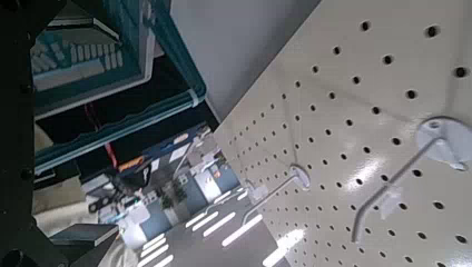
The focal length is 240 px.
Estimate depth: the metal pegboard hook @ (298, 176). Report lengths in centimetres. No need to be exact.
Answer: 31cm
